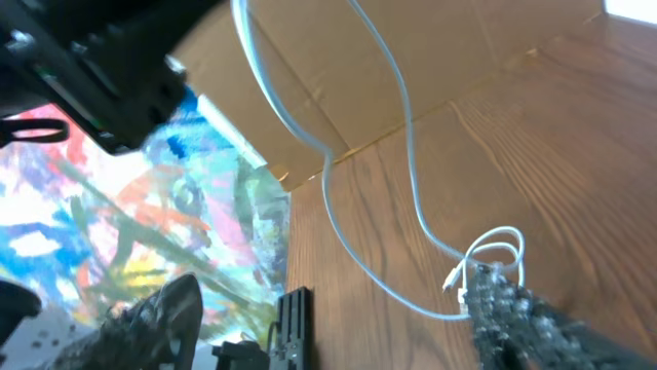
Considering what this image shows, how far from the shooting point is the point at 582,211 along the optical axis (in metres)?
0.428

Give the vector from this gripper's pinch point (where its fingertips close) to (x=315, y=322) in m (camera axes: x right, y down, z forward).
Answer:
(-0.016, 0.197, 0.462)

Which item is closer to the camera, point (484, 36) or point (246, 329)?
point (484, 36)

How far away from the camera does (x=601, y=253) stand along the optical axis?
0.383 metres

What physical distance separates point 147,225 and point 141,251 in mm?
121

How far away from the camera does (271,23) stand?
673 millimetres

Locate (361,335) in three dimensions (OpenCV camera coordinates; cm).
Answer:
(5.4, 22.4, 49.1)

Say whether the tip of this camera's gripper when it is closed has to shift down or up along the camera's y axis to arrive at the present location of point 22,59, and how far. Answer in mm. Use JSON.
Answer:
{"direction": "up", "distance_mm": 74}

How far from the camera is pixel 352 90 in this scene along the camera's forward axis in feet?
2.497

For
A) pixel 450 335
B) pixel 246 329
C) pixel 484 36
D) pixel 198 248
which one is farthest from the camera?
pixel 246 329

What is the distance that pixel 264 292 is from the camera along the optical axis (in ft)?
3.903

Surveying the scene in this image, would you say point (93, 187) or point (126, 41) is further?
point (93, 187)

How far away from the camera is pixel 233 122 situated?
2.631ft

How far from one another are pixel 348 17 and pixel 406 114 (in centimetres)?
25.5

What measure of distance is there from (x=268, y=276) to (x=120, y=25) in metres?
1.105

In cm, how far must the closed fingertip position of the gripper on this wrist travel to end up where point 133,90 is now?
9.9

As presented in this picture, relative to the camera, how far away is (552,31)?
2.277 feet

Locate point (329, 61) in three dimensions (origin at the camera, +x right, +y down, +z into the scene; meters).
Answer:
(0.008, -0.265, 0.721)

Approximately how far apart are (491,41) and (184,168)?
789mm

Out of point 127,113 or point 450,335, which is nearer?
point 127,113

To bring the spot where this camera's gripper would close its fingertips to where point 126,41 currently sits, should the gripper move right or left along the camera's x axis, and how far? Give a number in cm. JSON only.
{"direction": "left", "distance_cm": 6.5}

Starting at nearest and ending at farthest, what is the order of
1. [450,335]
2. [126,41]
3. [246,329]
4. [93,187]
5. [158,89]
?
[126,41] → [158,89] → [450,335] → [93,187] → [246,329]

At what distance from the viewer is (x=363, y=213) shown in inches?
26.61

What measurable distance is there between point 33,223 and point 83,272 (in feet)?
0.754

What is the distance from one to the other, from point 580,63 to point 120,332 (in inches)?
31.11

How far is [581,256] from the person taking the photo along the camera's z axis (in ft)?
1.288

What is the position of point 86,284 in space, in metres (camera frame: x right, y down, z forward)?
(-0.814, 0.343, 1.125)
